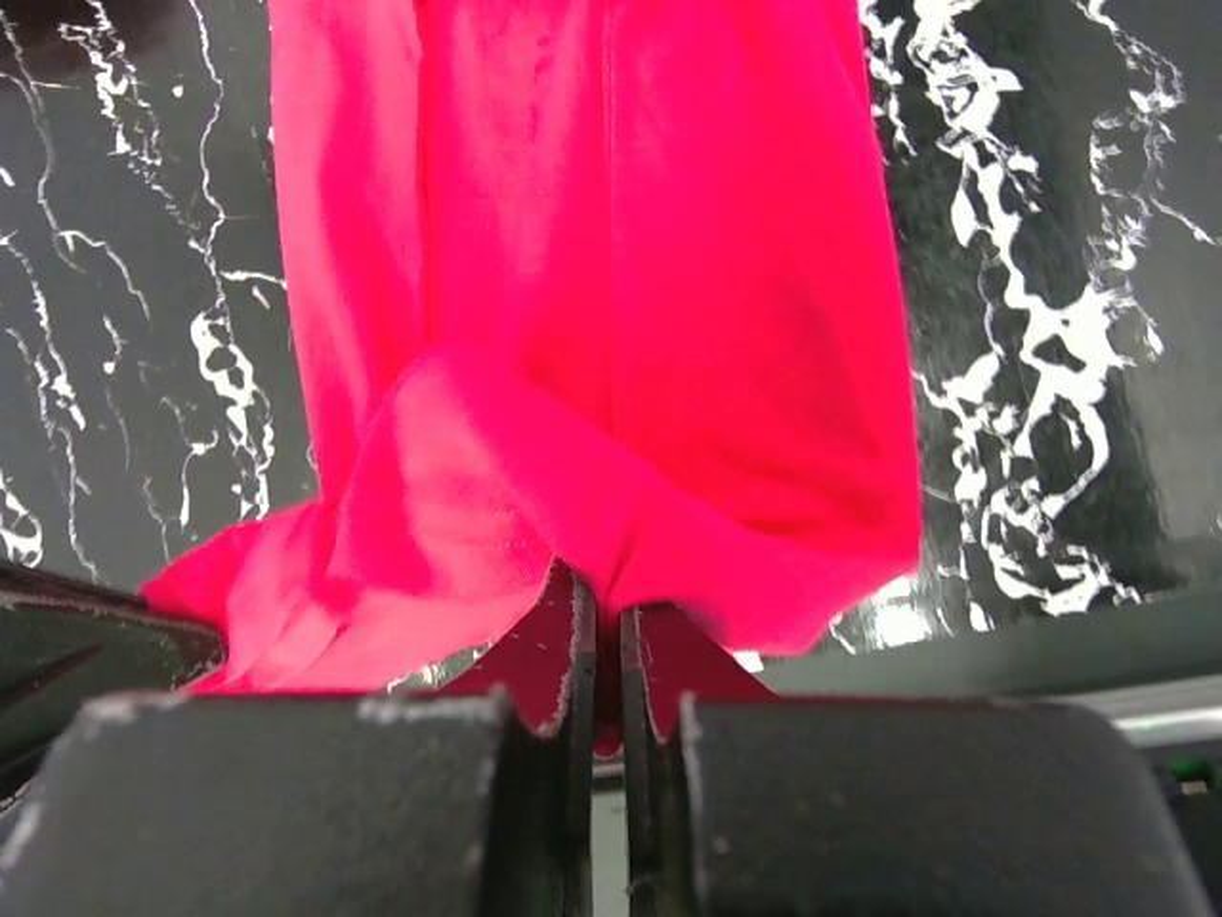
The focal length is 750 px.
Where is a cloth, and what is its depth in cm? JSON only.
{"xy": [611, 327], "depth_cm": 27.1}
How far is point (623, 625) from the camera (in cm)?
10.4
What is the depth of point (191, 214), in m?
0.315
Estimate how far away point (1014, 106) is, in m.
0.234
